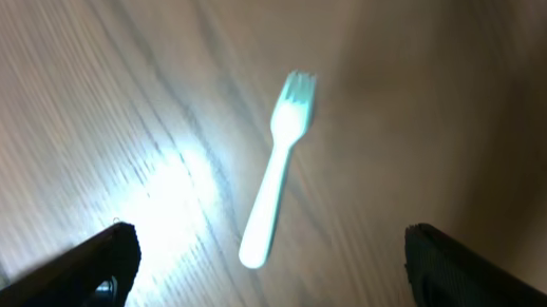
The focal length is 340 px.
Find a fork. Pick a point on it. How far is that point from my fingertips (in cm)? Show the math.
Where the fingertips would meet: at (263, 242), depth ≈ 9.5 cm
Fork: at (293, 111), depth ≈ 26.7 cm
Forward = object depth - fingertip depth = 26.7 - 9.5 = 17.2 cm
Right of the fingertips ≈ 2.1 cm
Down from the fingertips ≈ -4.1 cm
Total distance = √(forward² + right² + down²) = √(17.2² + 2.1² + (-4.1)²) = 17.8 cm
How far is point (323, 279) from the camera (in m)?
0.282
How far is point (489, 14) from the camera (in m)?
0.261
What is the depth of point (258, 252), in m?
0.280
